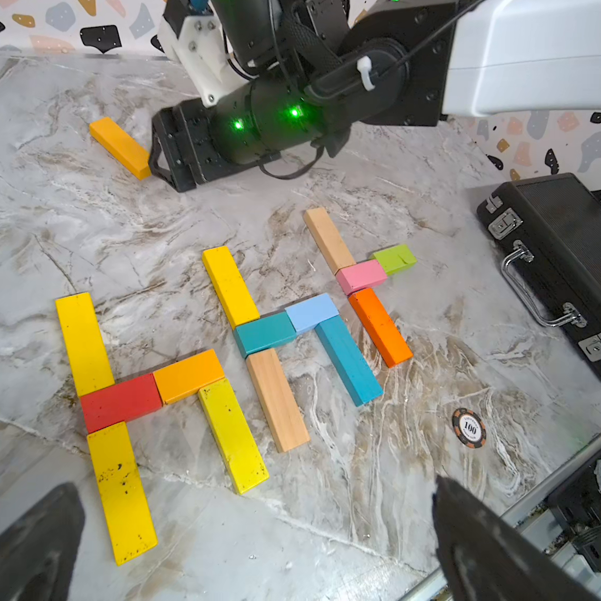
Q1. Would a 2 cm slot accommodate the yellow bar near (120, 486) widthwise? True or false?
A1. false

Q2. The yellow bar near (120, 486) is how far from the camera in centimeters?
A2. approximately 27.0 cm

